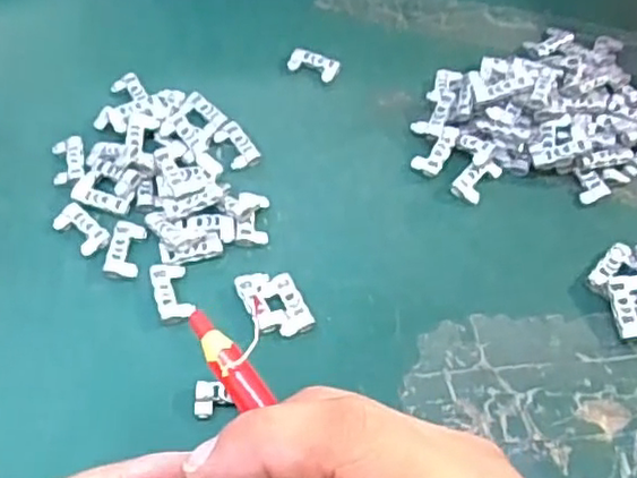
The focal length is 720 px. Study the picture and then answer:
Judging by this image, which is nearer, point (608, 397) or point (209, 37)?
point (608, 397)

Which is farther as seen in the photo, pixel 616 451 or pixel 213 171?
pixel 213 171

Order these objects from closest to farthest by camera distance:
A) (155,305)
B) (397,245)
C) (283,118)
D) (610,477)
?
1. (610,477)
2. (155,305)
3. (397,245)
4. (283,118)

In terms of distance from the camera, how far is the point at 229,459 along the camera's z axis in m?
0.16

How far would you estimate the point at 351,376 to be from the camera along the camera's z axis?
32.4 cm

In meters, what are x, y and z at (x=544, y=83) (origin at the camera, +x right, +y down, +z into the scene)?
(0.124, -0.085, 0.401)

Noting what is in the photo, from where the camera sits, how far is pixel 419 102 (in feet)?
1.39

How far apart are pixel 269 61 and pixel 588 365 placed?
249mm

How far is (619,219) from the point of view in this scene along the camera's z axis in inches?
15.14

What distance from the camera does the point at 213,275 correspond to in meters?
0.35

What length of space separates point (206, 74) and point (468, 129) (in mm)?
158

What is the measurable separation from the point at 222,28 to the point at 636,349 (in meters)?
0.30

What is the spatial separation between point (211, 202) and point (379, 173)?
0.312 feet

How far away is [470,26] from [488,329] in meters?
0.22

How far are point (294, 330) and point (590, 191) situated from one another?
0.18 m

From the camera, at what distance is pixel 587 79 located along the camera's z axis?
16.50 inches

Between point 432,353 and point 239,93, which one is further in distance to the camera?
point 239,93

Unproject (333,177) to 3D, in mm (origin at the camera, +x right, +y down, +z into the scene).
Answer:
(8, -33, 391)

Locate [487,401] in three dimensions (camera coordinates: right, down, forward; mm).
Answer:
(74, 71, 319)

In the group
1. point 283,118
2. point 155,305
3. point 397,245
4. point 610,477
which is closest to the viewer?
point 610,477

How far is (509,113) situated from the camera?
399 mm

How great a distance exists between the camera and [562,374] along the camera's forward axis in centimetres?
32.9

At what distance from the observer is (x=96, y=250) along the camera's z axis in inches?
13.73
